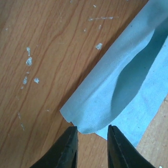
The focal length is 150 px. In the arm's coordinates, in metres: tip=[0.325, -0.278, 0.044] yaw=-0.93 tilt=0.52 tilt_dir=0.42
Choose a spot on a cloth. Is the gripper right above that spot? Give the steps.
Cloth: at (134, 75)
Spot straight below the gripper: (88, 125)
Error right in the picture ≈ 0.038 m
Error up in the picture ≈ 0.041 m
Picture right, in the arm's axes = (cos(yaw), sin(yaw)) = (cos(-0.93), sin(-0.93)) = (0.598, -0.802)
Picture up, in the arm's axes = (-sin(yaw), cos(yaw)) = (0.802, 0.598)
Move = error right * picture right + error up * picture up = 0.038 * (0.598, -0.802) + 0.041 * (0.802, 0.598) = (0.056, -0.006) m
New position = tip + move = (0.325, -0.278) + (0.056, -0.006) = (0.381, -0.284) m
Length of the move = sqrt(0.056^2 + (-0.006)^2) = 0.056 m
Lined up (within 0.02 m)? 0.056 >= 0.02, so no
